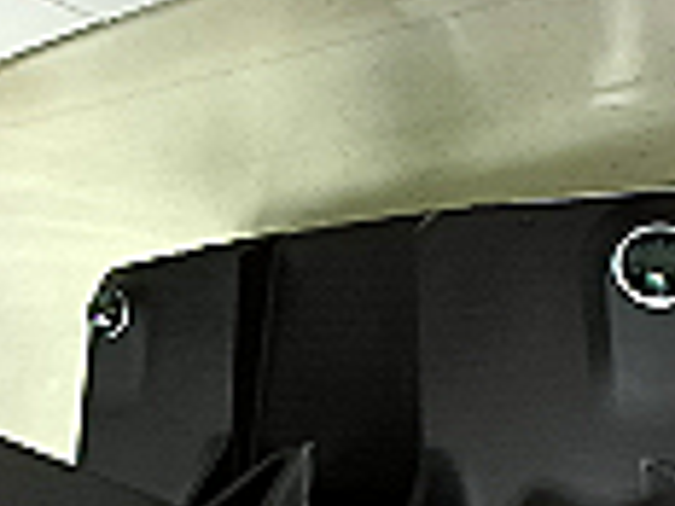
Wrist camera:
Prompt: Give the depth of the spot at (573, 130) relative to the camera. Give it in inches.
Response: ~24 inches.

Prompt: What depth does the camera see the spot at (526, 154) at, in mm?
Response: ~651 millimetres.

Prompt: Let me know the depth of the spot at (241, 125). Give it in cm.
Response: ~90 centimetres.

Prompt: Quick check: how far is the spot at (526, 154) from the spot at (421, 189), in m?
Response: ~0.15 metres.

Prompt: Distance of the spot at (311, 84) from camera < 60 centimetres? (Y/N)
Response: N.

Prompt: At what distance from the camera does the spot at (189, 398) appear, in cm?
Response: ~53 centimetres.

